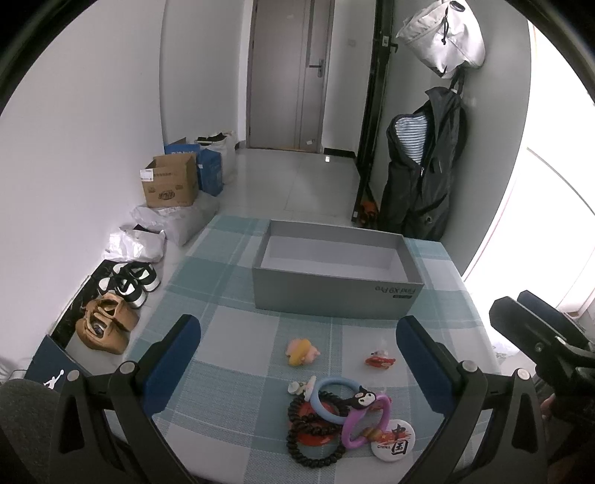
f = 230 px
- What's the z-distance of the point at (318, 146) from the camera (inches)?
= 90.6
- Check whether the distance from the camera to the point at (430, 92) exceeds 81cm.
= no
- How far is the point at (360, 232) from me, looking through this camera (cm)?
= 29.4
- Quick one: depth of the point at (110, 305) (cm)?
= 58.7
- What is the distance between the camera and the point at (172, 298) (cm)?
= 24.8
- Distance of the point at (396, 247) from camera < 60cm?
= yes
